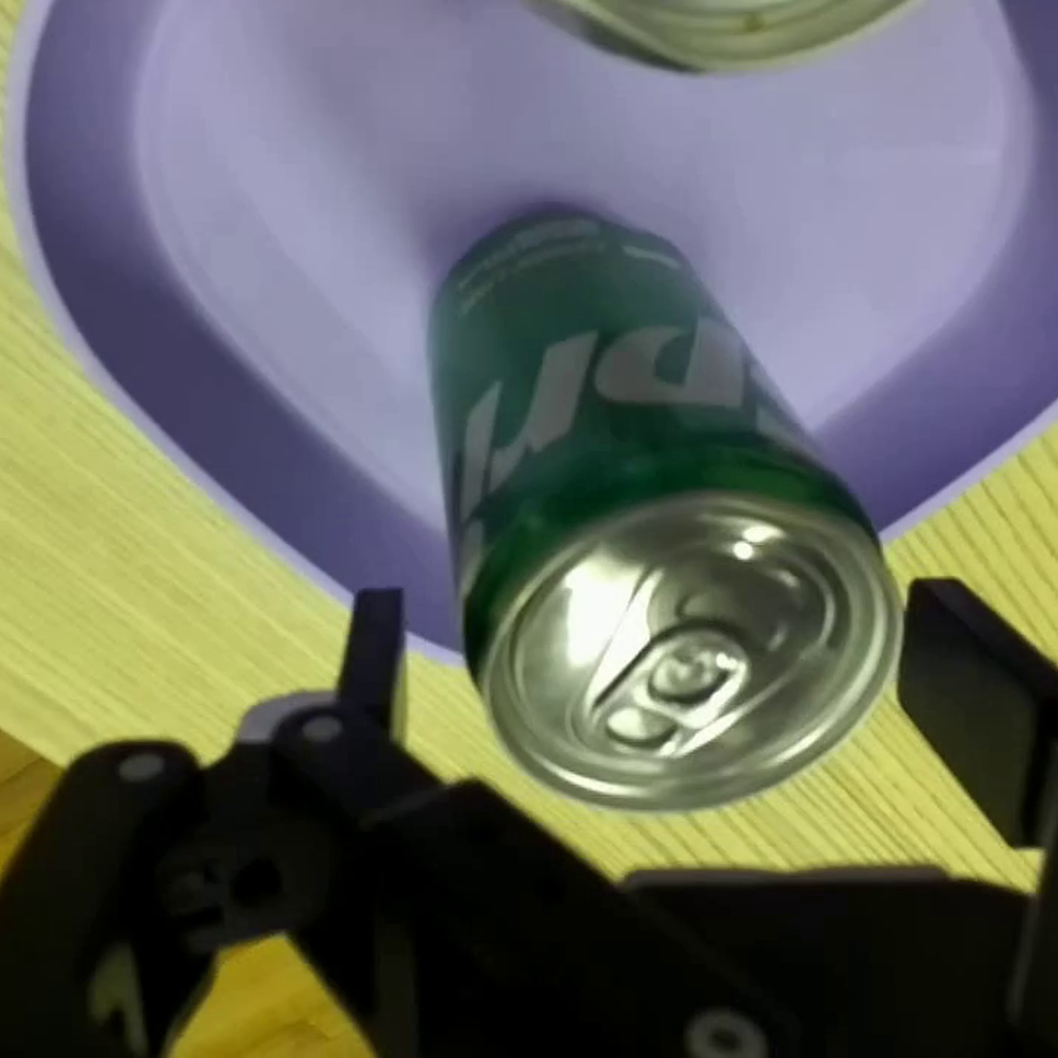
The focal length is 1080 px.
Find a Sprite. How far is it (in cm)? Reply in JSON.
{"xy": [654, 515], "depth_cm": 12.8}
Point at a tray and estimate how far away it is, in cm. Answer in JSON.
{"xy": [300, 193], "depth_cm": 21.2}
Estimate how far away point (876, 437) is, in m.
0.241
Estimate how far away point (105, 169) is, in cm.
19.9
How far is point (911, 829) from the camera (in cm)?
32.3
